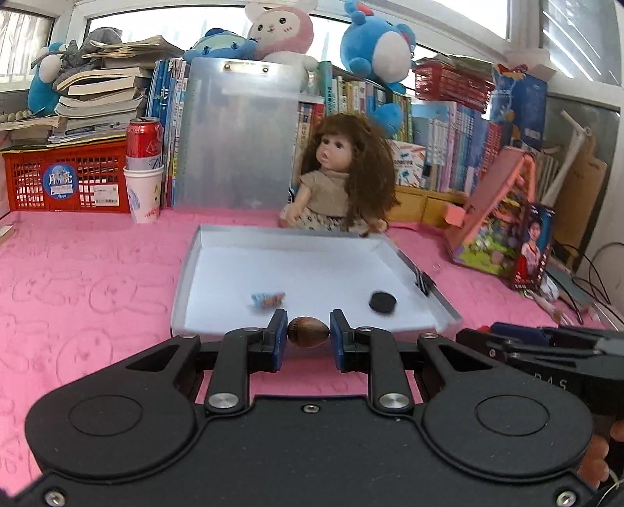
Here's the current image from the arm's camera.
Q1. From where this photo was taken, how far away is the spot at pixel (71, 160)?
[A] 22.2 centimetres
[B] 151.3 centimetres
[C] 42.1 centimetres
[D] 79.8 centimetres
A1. C

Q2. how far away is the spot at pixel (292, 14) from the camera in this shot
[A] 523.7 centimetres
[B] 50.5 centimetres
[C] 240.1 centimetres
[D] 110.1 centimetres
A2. B

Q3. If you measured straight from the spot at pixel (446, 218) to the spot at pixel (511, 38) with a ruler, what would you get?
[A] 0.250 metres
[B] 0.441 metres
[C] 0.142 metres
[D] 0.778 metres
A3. D

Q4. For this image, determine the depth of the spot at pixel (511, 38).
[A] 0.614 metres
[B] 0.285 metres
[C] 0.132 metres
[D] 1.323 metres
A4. A

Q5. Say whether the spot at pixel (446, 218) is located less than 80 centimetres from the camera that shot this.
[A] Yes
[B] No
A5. A

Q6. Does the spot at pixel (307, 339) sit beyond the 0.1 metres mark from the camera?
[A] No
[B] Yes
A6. B

